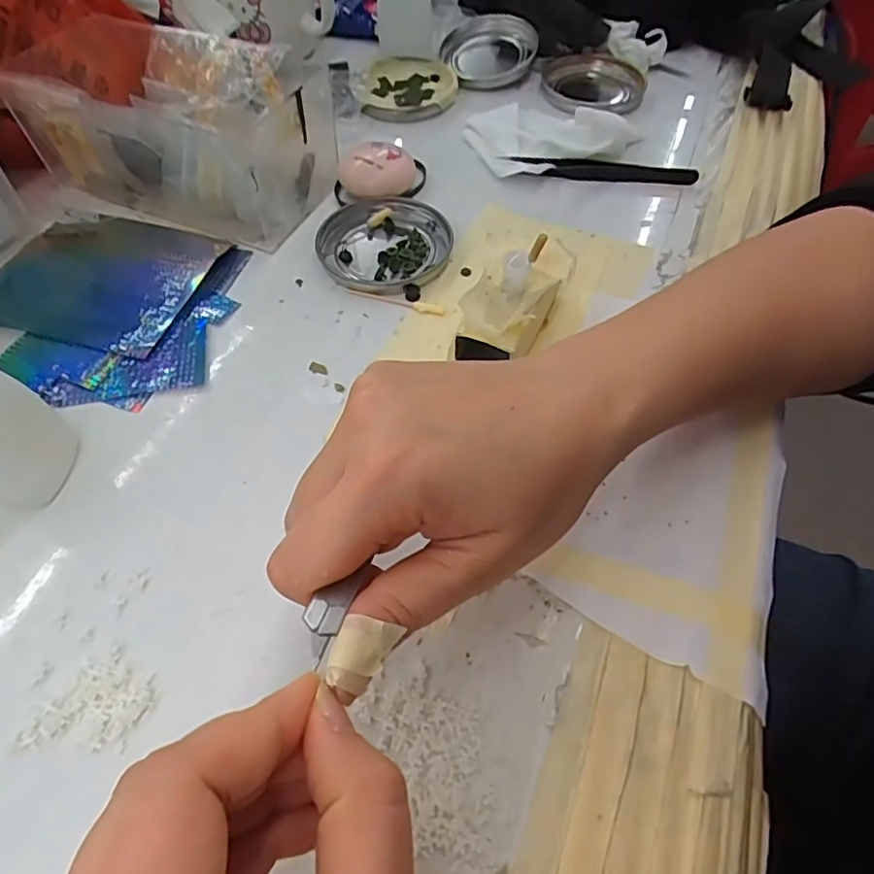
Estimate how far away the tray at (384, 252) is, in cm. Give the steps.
Opposite edges: (314, 244), (453, 244)
Physical span ≈ 8.3 cm
Span in pixels = 453 − 314 = 139 px
Focal length ≈ 590 px
Distance from the camera = focal length × physical span ÷ span in pixels = 590 × 8.3 ÷ 139 = 35.2 cm
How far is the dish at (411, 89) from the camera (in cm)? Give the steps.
Opposite edges: (351, 86), (459, 86)
Physical span ≈ 8.3 cm
Span in pixels = 459 − 351 = 108 px
Distance from the camera = focal length × physical span ÷ span in pixels = 590 × 8.3 ÷ 108 = 45.3 cm
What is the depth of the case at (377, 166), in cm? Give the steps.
Opposite edges: (338, 169), (416, 169)
Physical span ≈ 5.0 cm
Span in pixels = 416 − 338 = 78 px
Distance from the camera = focal length × physical span ÷ span in pixels = 590 × 5.0 ÷ 78 = 37.8 cm
